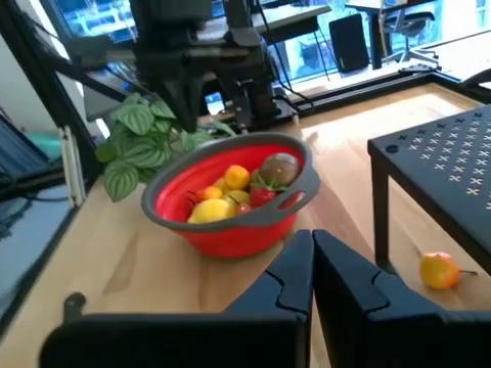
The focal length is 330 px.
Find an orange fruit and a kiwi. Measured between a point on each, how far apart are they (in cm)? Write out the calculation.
Orange fruit: pixel (238, 175), depth ≈ 41.9 cm
Kiwi: pixel (279, 170), depth ≈ 36.1 cm
Difference across the image ≈ 5.3 cm
Depth difference = 41.9 − 36.1 = 5.8 cm
Total distance = √(difference across the image² + depth difference²) = √(5.3² + 5.8²) = 7.9 cm
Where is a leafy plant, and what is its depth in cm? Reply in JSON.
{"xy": [149, 141], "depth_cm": 49.9}
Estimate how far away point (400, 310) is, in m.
0.06
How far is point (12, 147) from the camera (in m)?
2.72
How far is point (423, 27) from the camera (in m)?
3.08
